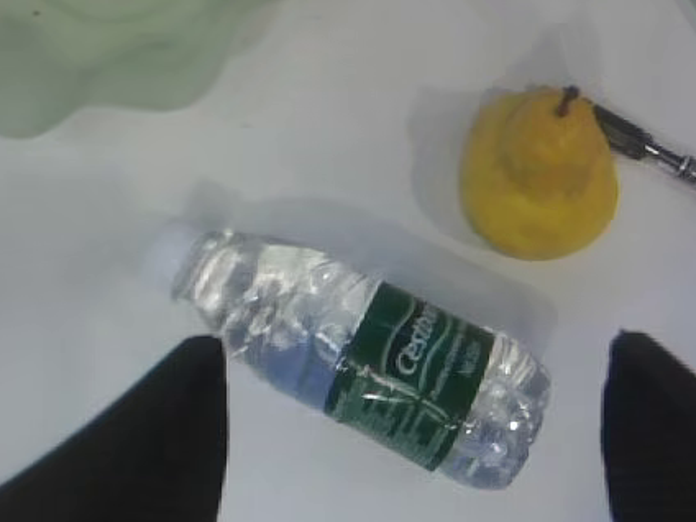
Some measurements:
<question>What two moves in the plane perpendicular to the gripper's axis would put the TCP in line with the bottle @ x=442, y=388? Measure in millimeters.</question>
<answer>right by 13 mm and down by 114 mm</answer>
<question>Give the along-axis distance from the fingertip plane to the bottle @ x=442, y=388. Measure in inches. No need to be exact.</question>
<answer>6 in</answer>
